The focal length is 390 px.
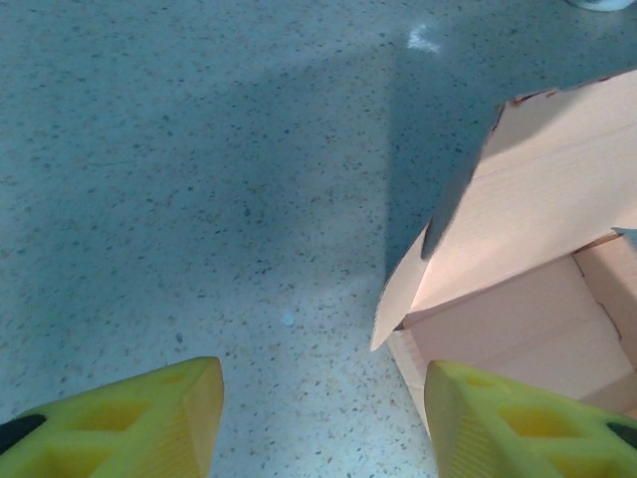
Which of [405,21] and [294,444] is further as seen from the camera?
[405,21]

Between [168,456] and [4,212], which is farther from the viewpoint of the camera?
[4,212]

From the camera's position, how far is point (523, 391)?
7.3 cm

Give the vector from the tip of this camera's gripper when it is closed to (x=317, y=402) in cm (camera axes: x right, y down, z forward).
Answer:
(-0.2, 6.1, 13.1)

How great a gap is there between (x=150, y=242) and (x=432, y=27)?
260mm

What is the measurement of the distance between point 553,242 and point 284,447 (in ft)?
0.61

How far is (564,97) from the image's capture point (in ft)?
0.29

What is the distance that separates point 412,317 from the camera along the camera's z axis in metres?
0.24

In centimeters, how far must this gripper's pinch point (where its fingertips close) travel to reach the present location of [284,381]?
14.2

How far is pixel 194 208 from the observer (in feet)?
0.80

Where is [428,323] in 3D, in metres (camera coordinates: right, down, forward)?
(0.069, 0.053, 0.243)

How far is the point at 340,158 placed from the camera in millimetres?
263

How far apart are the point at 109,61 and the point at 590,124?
28.0 cm

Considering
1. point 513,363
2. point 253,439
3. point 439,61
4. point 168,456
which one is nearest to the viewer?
point 168,456

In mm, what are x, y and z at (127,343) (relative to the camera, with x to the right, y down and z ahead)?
(-109, 60, 220)

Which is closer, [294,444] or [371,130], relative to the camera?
[294,444]

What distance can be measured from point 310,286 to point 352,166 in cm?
8.6

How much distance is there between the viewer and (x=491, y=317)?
24.9 cm

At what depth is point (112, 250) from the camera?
231mm

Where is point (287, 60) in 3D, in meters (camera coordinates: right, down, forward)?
(-0.022, -0.127, 0.276)

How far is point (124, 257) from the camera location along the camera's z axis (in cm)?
23.1

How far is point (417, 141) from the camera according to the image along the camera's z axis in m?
0.27

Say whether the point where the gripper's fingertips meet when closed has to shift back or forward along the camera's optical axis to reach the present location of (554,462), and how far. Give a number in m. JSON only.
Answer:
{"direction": "back", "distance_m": 0.036}

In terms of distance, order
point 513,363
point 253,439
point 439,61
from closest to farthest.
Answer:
point 253,439, point 513,363, point 439,61

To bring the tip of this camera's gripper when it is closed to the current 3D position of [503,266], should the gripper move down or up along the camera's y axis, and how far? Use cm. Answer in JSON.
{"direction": "up", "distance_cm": 1.9}

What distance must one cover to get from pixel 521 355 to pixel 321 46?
0.25 m

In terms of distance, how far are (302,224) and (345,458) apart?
0.14 m
